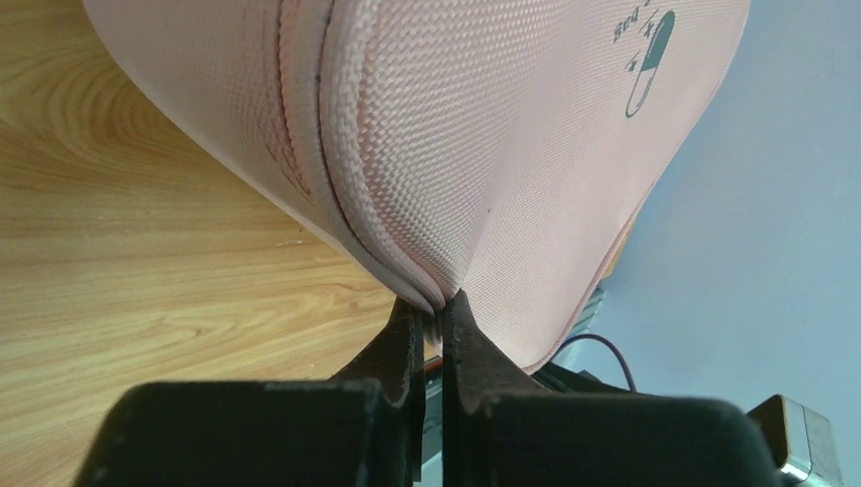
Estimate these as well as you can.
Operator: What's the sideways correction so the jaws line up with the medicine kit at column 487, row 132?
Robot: 14 mm to the right
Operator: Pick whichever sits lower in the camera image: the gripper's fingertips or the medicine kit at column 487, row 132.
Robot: the gripper's fingertips
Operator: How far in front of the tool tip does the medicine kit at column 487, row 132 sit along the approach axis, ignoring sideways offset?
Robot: 11 mm
